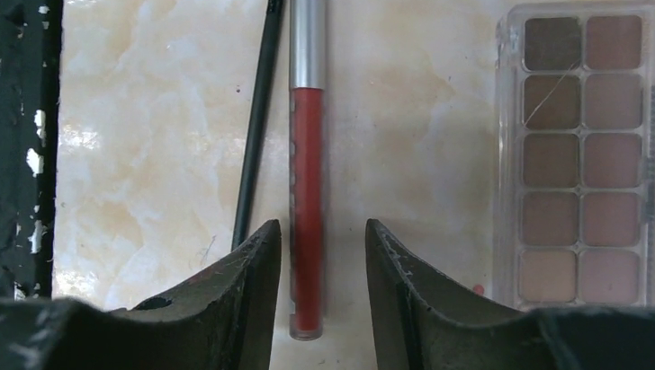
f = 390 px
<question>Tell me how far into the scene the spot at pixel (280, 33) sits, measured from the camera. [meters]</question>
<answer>0.152 meters</answer>
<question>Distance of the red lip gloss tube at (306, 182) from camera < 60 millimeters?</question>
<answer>no</answer>
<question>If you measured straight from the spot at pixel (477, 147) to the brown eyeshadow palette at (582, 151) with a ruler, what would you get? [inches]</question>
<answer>1.5 inches</answer>
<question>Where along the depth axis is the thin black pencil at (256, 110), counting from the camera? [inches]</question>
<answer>6.0 inches</answer>
